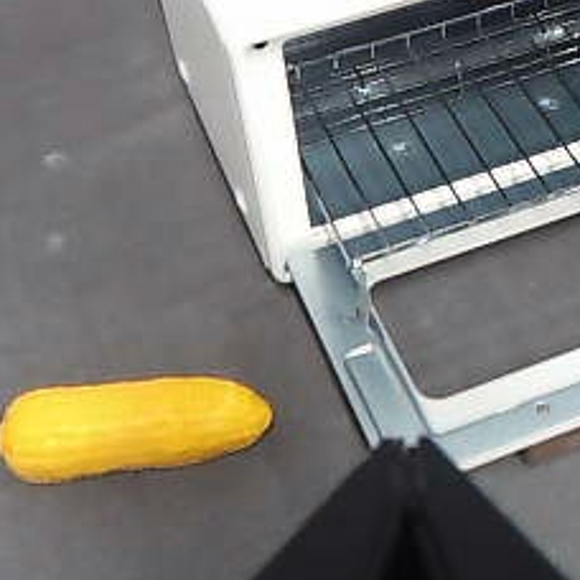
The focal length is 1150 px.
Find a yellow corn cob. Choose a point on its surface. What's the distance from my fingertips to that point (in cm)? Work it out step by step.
Where the fingertips would meet: pixel (415, 521), depth ~ 12.3 cm
Yellow corn cob: pixel (62, 433), depth ~ 57.4 cm
Forward = object depth - fingertip depth = 57.4 - 12.3 = 45.1 cm
Right of the fingertips ~ -17.1 cm
Down from the fingertips ~ 6.5 cm
Distance = sqrt(forward**2 + right**2 + down**2) = sqrt(45.1**2 + (-17.1)**2 + 6.5**2) = 48.7 cm
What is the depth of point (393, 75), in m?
0.74
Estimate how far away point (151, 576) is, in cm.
56.5
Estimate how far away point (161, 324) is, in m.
0.67
